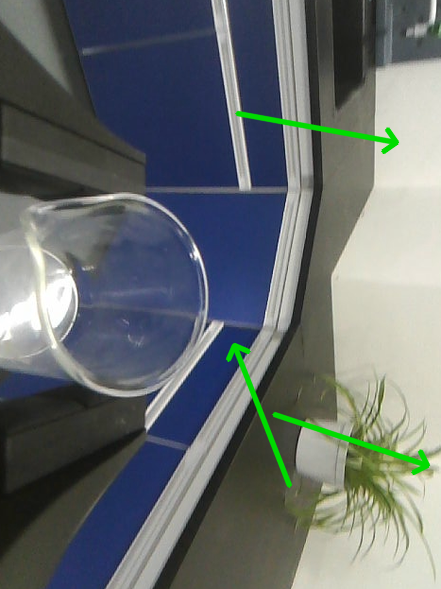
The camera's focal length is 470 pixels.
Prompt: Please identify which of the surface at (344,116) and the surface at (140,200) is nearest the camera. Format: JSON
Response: {"estimate": "surface at (140,200)"}

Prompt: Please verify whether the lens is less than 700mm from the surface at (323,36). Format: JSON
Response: {"estimate": false}

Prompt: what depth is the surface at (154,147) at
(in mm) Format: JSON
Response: {"estimate_mm": 1356}

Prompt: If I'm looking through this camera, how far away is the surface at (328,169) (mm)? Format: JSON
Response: {"estimate_mm": 1222}

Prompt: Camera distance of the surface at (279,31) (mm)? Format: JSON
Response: {"estimate_mm": 1061}

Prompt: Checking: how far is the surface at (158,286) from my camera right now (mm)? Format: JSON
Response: {"estimate_mm": 135}

